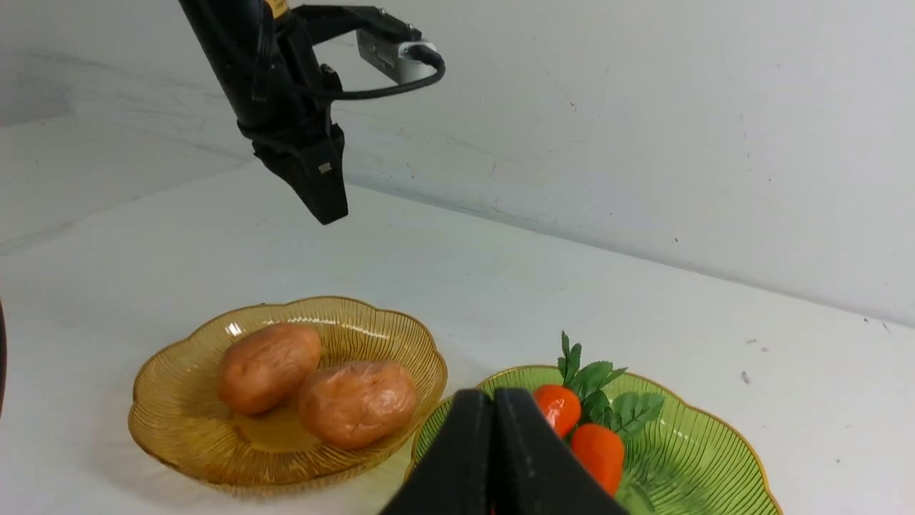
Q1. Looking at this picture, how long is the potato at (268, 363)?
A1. 2.9 in.

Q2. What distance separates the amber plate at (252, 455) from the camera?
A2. The amber plate at (252, 455) sits about 14.8 in away.

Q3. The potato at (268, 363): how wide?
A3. Something like 2.0 in.

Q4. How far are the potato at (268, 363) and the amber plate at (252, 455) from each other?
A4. Estimated: 2.2 in.

